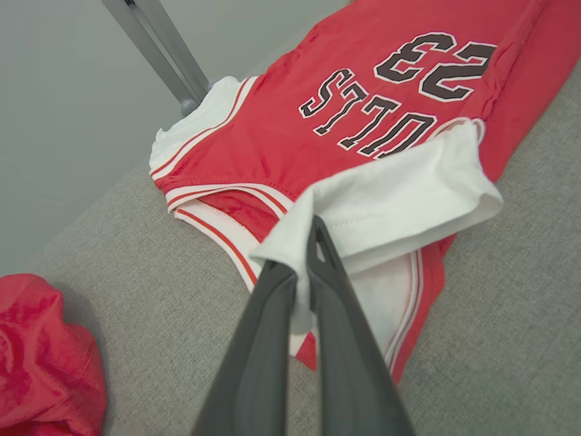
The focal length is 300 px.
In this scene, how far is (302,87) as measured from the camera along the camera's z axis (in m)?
0.298

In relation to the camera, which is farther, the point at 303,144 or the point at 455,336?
the point at 303,144

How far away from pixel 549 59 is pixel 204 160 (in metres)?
0.305

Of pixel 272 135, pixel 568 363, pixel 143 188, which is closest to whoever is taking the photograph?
pixel 568 363

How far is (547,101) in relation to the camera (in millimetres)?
208

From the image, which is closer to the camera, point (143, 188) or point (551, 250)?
point (551, 250)

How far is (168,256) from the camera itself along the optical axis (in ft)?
0.799

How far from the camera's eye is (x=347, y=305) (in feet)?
0.232

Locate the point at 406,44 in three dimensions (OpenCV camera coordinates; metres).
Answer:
(0.113, -0.170, 0.279)

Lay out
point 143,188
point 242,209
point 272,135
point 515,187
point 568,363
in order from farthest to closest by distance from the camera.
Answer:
1. point 143,188
2. point 272,135
3. point 242,209
4. point 515,187
5. point 568,363

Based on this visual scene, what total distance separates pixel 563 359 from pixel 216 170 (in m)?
0.267

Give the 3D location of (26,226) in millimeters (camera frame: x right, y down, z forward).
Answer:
(-508, 17, 557)

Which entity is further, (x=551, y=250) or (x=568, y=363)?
(x=551, y=250)

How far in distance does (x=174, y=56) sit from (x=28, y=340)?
0.557 metres

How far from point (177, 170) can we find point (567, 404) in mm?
318

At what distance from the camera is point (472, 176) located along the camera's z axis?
126mm

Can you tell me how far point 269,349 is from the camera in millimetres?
61

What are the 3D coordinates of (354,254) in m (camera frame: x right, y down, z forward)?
(0.025, 0.015, 0.118)

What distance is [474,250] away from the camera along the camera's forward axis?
17.6 cm

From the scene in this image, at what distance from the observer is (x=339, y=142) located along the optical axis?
239 millimetres

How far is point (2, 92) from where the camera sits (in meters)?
0.439

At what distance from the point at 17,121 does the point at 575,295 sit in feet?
2.341

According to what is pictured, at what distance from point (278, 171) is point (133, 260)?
14.6 centimetres
